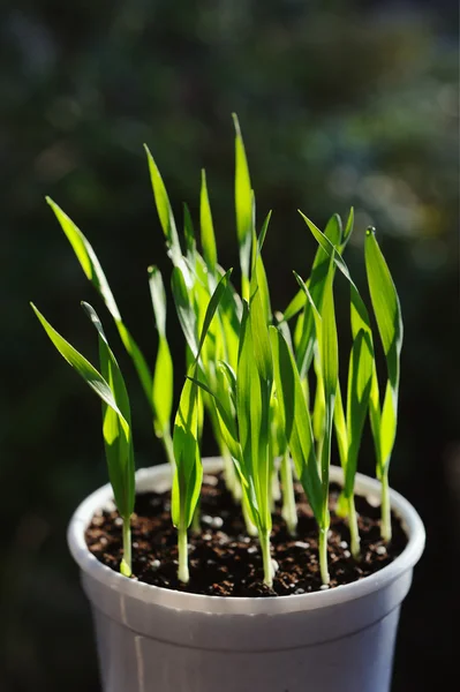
> Which has the bigger maximum extent, the narrow pointed leaf located at x=114, y=425 or the flower pot rim?
The flower pot rim is bigger.
> What is the real-world size of the young sprout located at x=355, y=385 at its longest, in meters?
Looks like 0.089 meters.
> How wide do my fingers need to spread to hold the green grass blade located at x=110, y=421, in meters?
Maybe 0.007 meters.
> Grasp planning: width of the young sprout located at x=355, y=385, in meters?
Close to 0.008 meters.
> What would a ruler say the cluster of seedlings is, lengthwise, in meters?
Approximately 0.128 meters.
